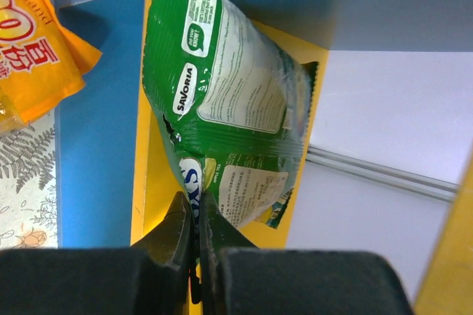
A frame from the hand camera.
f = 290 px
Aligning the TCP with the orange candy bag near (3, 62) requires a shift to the left.
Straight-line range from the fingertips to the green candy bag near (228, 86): 57 millimetres.
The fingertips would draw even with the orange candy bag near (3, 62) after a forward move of 70 millimetres.
